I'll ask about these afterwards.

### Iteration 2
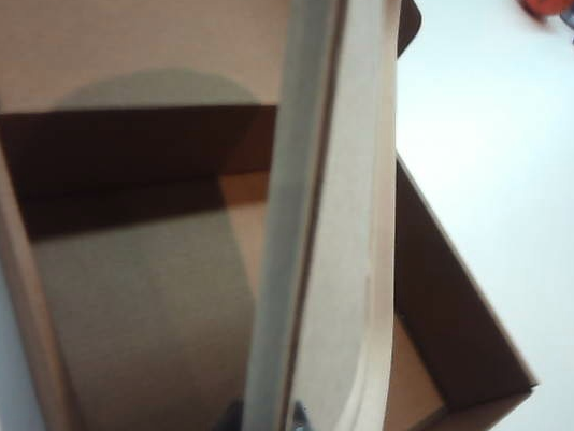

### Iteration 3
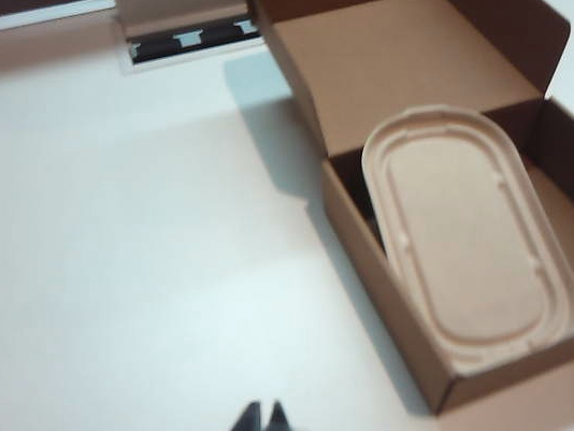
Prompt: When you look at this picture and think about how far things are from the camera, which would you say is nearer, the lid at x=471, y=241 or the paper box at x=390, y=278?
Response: the paper box

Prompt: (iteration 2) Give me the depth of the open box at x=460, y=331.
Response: 27.1 centimetres

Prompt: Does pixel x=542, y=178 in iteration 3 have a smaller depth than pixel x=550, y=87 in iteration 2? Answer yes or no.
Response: yes

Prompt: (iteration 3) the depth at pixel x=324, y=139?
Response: 36.8 centimetres

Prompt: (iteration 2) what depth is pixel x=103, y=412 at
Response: 20.9 centimetres

